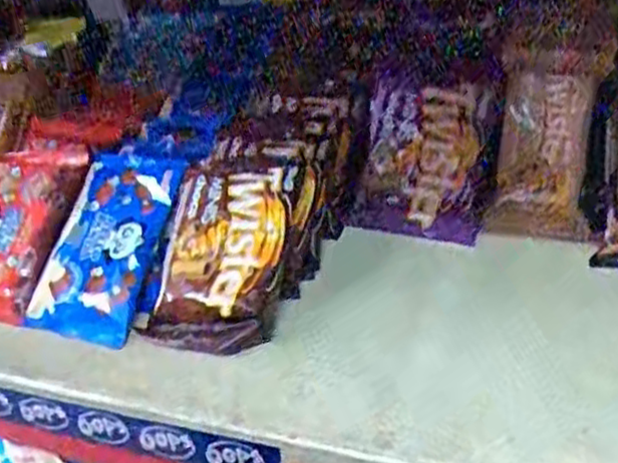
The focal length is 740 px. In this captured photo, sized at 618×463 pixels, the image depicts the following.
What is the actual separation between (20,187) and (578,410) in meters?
0.438

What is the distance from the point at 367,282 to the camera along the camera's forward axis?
21.17 inches

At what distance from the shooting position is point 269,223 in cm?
50.3

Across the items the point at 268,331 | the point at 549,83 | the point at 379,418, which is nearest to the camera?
the point at 379,418

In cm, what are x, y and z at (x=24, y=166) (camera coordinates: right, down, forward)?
(-24.0, -5.5, 61.7)

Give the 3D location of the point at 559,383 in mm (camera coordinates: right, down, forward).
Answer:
(153, 93, 453)

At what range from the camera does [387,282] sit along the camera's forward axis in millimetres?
531

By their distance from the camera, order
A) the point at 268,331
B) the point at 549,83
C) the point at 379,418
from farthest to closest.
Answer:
the point at 549,83, the point at 268,331, the point at 379,418

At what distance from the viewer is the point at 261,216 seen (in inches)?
20.14

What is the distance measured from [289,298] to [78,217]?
172 mm

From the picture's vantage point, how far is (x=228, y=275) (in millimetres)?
499

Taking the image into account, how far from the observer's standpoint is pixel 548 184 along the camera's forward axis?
555 mm

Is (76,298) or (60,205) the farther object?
(60,205)

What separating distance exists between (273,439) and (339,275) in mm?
160

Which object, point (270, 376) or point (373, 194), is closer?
point (270, 376)

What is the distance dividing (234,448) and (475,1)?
1.210 feet

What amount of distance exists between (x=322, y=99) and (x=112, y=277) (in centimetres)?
21.0

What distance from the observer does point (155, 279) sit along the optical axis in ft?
1.718

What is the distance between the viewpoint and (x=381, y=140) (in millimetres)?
583

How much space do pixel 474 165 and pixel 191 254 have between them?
0.221 meters

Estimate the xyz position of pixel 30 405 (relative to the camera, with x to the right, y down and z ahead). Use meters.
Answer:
(-0.184, 0.115, 0.483)

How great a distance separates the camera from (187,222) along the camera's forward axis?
529 mm

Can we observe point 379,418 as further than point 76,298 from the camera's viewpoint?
No
